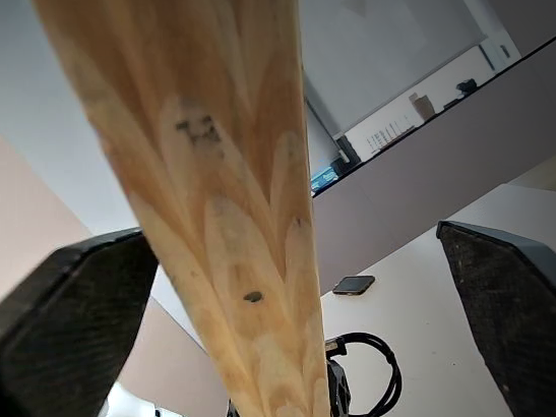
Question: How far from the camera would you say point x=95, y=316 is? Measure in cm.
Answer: 6.8cm.

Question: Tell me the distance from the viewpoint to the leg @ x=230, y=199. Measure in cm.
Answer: 6.0cm.

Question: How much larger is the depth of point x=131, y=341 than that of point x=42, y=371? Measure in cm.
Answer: 2.4cm.

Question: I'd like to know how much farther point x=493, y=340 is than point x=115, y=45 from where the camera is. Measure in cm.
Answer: 2.1cm.

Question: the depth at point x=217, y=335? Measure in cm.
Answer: 8.1cm.

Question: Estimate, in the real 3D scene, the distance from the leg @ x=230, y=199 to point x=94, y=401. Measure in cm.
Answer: 5.3cm.

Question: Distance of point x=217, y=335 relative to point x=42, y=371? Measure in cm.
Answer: 3.6cm.

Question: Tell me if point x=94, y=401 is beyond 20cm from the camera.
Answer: No.

